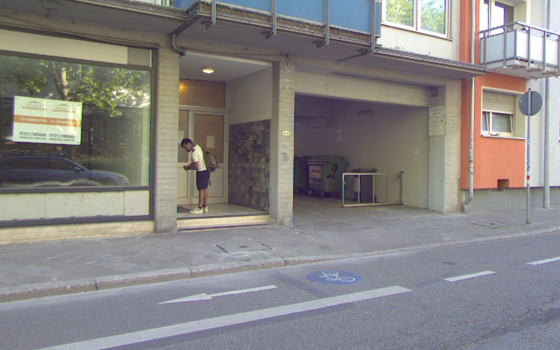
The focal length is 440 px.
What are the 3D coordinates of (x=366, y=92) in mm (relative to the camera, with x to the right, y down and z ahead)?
(2238, -2039, 11398)

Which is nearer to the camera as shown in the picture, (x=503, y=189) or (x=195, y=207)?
(x=195, y=207)

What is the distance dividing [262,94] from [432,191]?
5.74 m

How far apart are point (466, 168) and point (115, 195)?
361 inches

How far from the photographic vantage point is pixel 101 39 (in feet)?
24.9

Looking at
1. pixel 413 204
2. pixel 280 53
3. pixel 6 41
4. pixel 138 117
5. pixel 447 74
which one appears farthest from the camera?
pixel 413 204

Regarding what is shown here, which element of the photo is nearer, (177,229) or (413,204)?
(177,229)

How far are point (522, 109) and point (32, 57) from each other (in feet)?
35.7

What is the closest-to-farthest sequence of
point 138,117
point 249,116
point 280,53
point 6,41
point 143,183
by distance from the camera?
point 6,41
point 143,183
point 138,117
point 280,53
point 249,116

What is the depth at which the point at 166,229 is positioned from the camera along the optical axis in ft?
27.1

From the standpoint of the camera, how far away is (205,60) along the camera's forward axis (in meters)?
9.40

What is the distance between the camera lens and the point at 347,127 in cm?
1577

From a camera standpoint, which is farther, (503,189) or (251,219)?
(503,189)

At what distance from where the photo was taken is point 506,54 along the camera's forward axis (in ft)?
38.4

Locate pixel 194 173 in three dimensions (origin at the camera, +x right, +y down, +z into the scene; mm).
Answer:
(-1819, -39, 9389)

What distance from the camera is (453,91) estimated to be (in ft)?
40.2

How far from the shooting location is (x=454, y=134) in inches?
486

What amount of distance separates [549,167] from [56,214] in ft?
47.4

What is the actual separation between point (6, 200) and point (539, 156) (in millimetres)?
14500

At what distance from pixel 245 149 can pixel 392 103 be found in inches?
219

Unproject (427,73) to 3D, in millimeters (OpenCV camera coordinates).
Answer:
(3916, -2589, 11685)

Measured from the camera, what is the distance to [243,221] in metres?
9.06

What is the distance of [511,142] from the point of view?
13.5m
